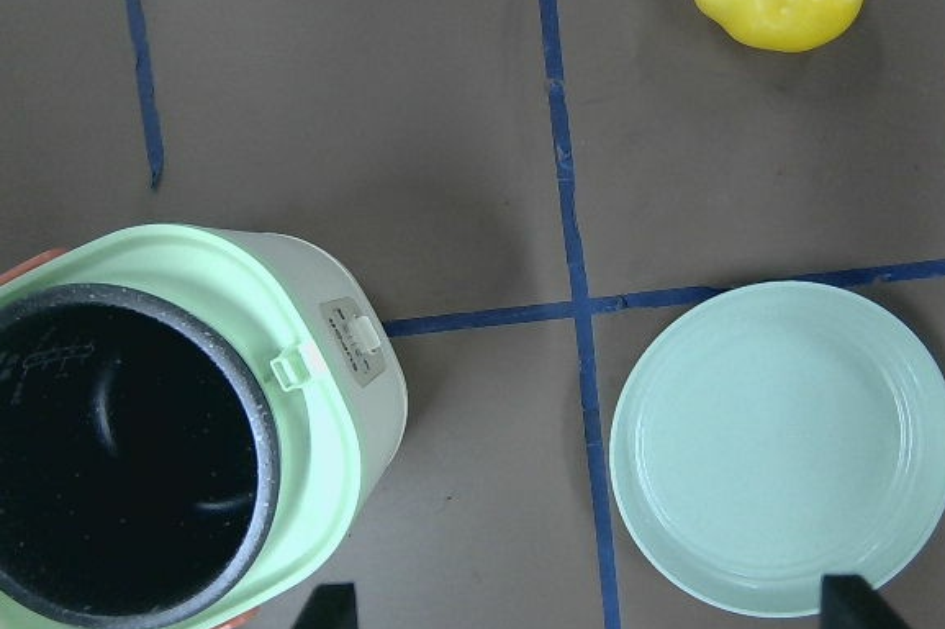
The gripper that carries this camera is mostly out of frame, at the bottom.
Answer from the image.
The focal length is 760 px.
Prompt: Which way, and how far, should the hand shift sideways to be centered on the cooker at (x=180, y=452)?
(1) 20 centimeters to the left
(2) 20 centimeters to the right
Response: (1) 20 centimeters to the left

Prompt: The cooker at (x=180, y=452) — how far ahead of the fingertips along the approach axis?
(1) 12 centimeters
(2) 6 centimeters
(3) 25 centimeters
(4) 3 centimeters
Response: (3) 25 centimeters

